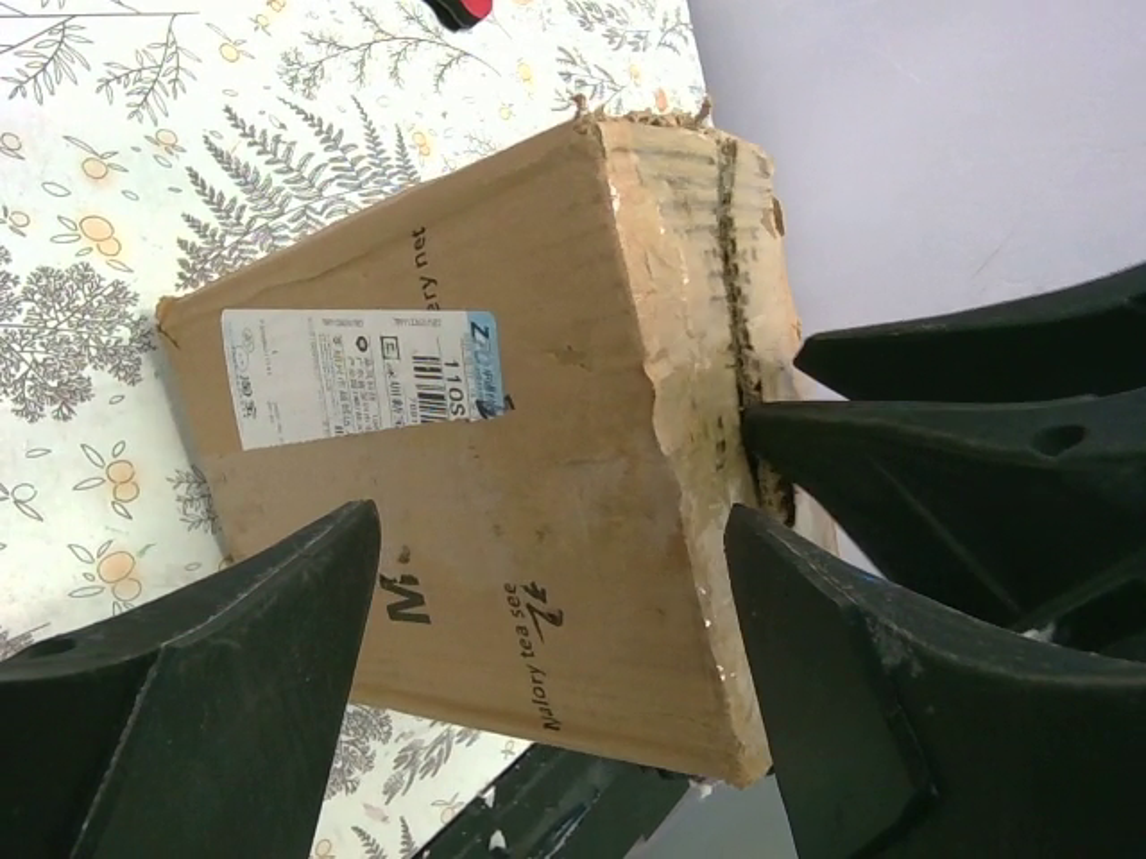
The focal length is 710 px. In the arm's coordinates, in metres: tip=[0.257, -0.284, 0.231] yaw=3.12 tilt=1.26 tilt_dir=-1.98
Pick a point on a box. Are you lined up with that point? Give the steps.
Box: pixel (575, 296)
Going straight down, the gripper lands at: (163, 543)
Offset right in the picture ≈ 0.001 m
Offset up in the picture ≈ 0.049 m
Picture right, in the arm's axes = (cos(yaw), sin(yaw)) = (cos(3.12), sin(3.12)) = (-1.000, 0.022)
Picture up, in the arm's axes = (-sin(yaw), cos(yaw)) = (-0.022, -1.000)
Move = offset right × picture right + offset up × picture up = 0.001 × (-1.000, 0.022) + 0.049 × (-0.022, -1.000) = (-0.002, -0.049) m
Target = tip + move = (0.257, -0.284) + (-0.002, -0.049) = (0.255, -0.333) m
Distance to move = √((-0.002)² + (-0.049)²) = 0.049 m
Lined up (within 0.02 m)? 0.049 ≥ 0.02, so no
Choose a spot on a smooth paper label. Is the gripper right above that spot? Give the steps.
Smooth paper label: pixel (316, 374)
Going straight down, the gripper lands at: (163, 543)
Offset right in the picture ≈ -0.002 m
Offset up in the picture ≈ 0.049 m
Picture right, in the arm's axes = (cos(yaw), sin(yaw)) = (cos(3.12), sin(3.12)) = (-1.000, 0.022)
Picture up, in the arm's axes = (-sin(yaw), cos(yaw)) = (-0.022, -1.000)
Move = offset right × picture right + offset up × picture up = -0.002 × (-1.000, 0.022) + 0.049 × (-0.022, -1.000) = (0.001, -0.049) m
Target = tip + move = (0.257, -0.284) + (0.001, -0.049) = (0.258, -0.333) m
Distance to move = √(0.001² + (-0.049)²) = 0.049 m
Lined up (within 0.02 m)? 0.049 ≥ 0.02, so no
